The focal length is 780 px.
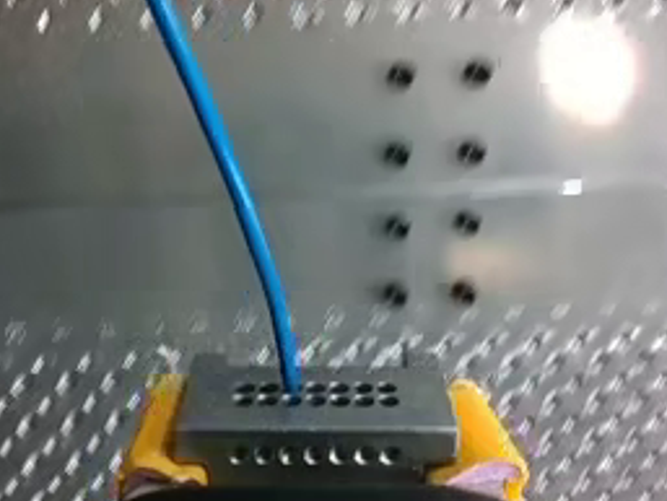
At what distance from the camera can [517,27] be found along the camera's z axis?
1.037 feet

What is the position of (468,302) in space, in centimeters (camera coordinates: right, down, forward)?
(5.9, 2.3, 34.5)

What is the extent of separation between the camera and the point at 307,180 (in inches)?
12.88

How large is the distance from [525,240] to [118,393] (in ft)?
0.63

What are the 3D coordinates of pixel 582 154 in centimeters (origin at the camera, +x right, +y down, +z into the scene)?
(10.3, -4.0, 33.1)

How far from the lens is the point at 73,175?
0.32 m

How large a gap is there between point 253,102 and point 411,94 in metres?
0.06

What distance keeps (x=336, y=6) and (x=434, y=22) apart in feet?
0.13

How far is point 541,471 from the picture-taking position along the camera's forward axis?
371 millimetres

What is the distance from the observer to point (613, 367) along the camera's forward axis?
0.36 m

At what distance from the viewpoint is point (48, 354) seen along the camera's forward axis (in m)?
0.34

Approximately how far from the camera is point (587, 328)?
1.158ft

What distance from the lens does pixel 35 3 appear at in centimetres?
30.2

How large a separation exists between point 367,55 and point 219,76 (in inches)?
2.34

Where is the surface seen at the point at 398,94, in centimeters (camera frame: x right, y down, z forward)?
(2.6, -6.3, 32.0)

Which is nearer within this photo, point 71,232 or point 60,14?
point 60,14

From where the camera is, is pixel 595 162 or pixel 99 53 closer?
pixel 99 53

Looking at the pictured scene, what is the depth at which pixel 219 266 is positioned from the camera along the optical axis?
335 millimetres

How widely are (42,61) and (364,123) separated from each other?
130 mm

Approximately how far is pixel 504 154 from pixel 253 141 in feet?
0.34
